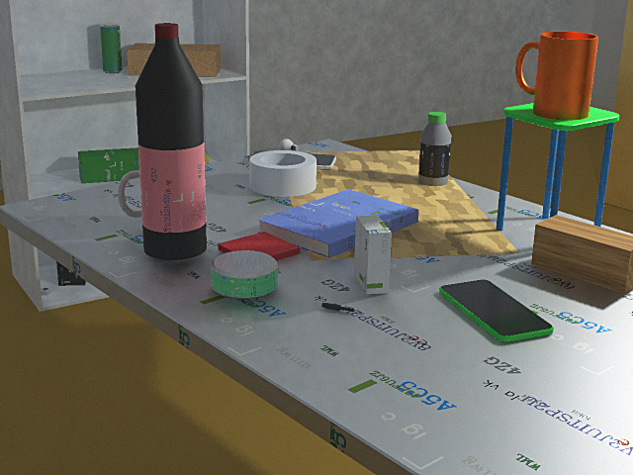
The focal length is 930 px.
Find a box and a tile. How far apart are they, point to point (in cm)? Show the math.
Box: at (372, 254), depth: about 115.5 cm
Tile: at (261, 244), depth: about 130.5 cm
Offset in the image plane: about 14.7 cm
Depth offset = 130.5 - 115.5 = 15.0 cm
Straight-line distance = sqrt(offset in the image plane^2 + depth offset^2) = sqrt(14.7^2 + 15.0^2) = 21.0 cm
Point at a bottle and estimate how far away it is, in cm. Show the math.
Location: (434, 151)
Edges: (432, 185), (437, 112)
Apparent size = sqrt((437 - 432)^2 + (185 - 112)^2) = 73 px
True size: about 12.6 cm
Depth = focal length * true size / apparent size = 930 * 12.6 / 73 = 160.5 cm
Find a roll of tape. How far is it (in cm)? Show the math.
Location: (283, 175)
Edges: (250, 173), (316, 173)
Apparent size = 316 - 250 = 66 px
True size: about 10.9 cm
Depth = focal length * true size / apparent size = 930 * 10.9 / 66 = 153.6 cm
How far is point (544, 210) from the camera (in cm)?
145.2
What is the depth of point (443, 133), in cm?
157.6
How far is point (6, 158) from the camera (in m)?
2.532
